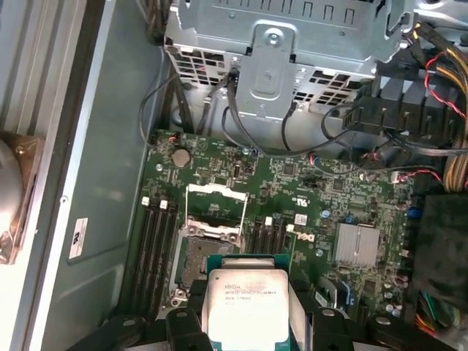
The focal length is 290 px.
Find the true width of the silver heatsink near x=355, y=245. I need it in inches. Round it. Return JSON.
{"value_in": 2}
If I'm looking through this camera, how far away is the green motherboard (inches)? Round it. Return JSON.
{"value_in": 12}
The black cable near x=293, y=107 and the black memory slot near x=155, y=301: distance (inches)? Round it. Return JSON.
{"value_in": 11}
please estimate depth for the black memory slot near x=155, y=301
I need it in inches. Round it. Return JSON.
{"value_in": 13}
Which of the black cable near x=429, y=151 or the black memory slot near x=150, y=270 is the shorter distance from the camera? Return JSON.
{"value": "black cable"}
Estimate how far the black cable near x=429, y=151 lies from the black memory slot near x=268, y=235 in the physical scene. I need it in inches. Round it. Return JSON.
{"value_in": 7}
